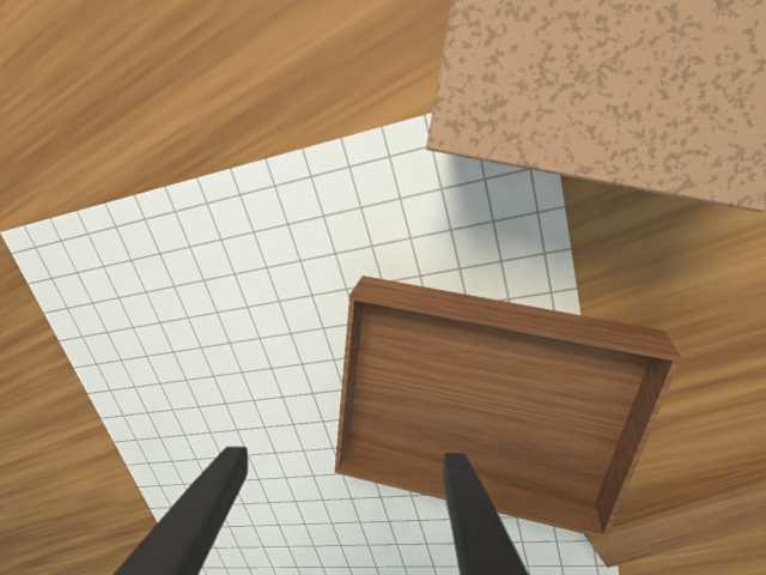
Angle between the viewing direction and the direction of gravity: 26 degrees
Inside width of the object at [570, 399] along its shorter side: 9.3 centimeters
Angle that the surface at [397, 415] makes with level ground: 0 degrees
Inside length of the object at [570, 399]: 12.4 centimeters
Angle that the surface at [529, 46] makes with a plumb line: 90 degrees
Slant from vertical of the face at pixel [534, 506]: 0 degrees
